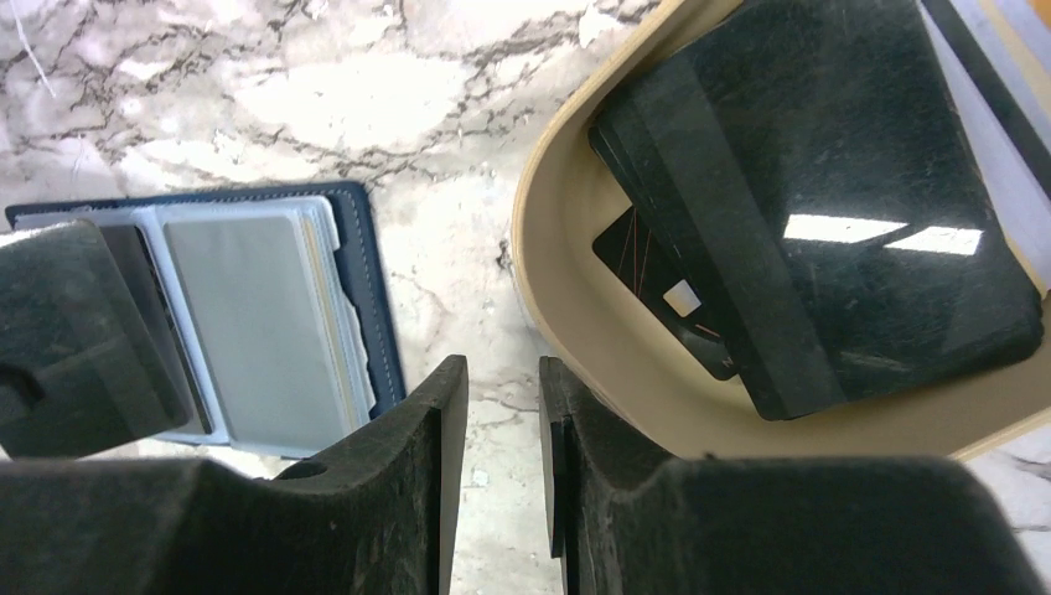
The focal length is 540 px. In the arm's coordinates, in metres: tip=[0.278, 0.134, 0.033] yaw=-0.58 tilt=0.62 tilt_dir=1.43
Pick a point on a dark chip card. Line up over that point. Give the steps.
Dark chip card: at (663, 299)
Going straight down, the gripper lands at: (526, 338)
Offset right in the picture ≈ 0.041 m
Offset up in the picture ≈ 0.020 m
Picture right, in the arm's axes = (cos(yaw), sin(yaw)) = (cos(-0.58), sin(-0.58)) = (0.836, -0.548)
Picture up, in the arm's axes = (-sin(yaw), cos(yaw)) = (0.548, 0.836)
Move = offset right × picture right + offset up × picture up = 0.041 × (0.836, -0.548) + 0.020 × (0.548, 0.836) = (0.045, -0.006) m
New position = tip + move = (0.278, 0.134) + (0.045, -0.006) = (0.323, 0.128) m
Distance to move = √(0.045² + (-0.006)²) = 0.045 m
Lined up to begin with (within 0.02 m)? 0.045 ≥ 0.02, so no
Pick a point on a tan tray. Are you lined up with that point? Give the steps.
Tan tray: at (595, 335)
Going straight down, the gripper lands at: (526, 338)
Offset right in the picture ≈ 0.026 m
Offset up in the picture ≈ 0.013 m
Picture right, in the arm's axes = (cos(yaw), sin(yaw)) = (cos(-0.58), sin(-0.58)) = (0.836, -0.548)
Picture up, in the arm's axes = (-sin(yaw), cos(yaw)) = (0.548, 0.836)
Move = offset right × picture right + offset up × picture up = 0.026 × (0.836, -0.548) + 0.013 × (0.548, 0.836) = (0.029, -0.003) m
New position = tip + move = (0.278, 0.134) + (0.029, -0.003) = (0.307, 0.131) m
Distance to move = √(0.029² + (-0.003)²) = 0.029 m
Lined up (within 0.02 m)? 0.029 ≥ 0.02, so no
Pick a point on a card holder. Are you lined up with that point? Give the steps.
Card holder: at (360, 285)
Going straight down, the gripper lands at: (526, 338)
Offset right in the picture ≈ -0.054 m
Offset up in the picture ≈ 0.015 m
Picture right, in the arm's axes = (cos(yaw), sin(yaw)) = (cos(-0.58), sin(-0.58)) = (0.836, -0.548)
Picture up, in the arm's axes = (-sin(yaw), cos(yaw)) = (0.548, 0.836)
Move = offset right × picture right + offset up × picture up = -0.054 × (0.836, -0.548) + 0.015 × (0.548, 0.836) = (-0.037, 0.042) m
New position = tip + move = (0.278, 0.134) + (-0.037, 0.042) = (0.241, 0.176) m
Distance to move = √((-0.037)² + 0.042²) = 0.056 m
Lined up (within 0.02 m)? 0.056 ≥ 0.02, so no
